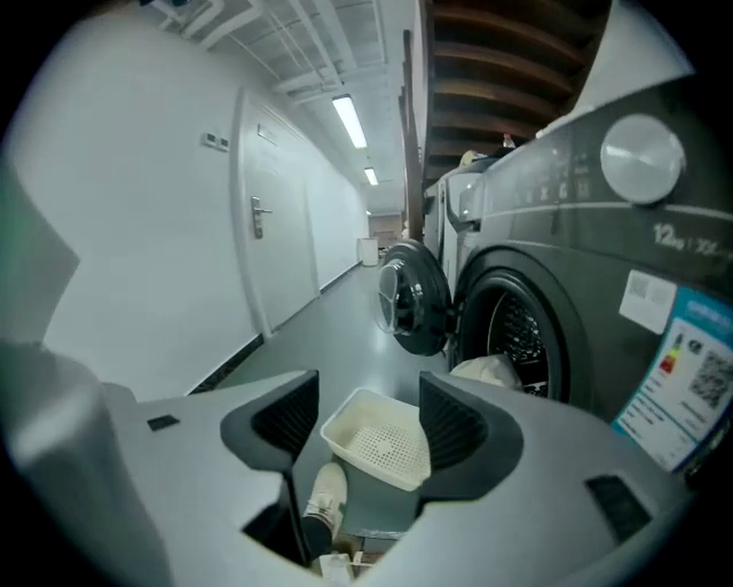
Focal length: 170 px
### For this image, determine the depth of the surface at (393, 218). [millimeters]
roughly 4790 mm

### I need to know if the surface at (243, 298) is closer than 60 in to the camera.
yes

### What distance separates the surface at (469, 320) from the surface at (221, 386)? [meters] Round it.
roughly 1.28 m

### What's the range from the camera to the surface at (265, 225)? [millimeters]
roughly 1265 mm

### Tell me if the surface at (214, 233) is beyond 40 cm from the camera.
yes

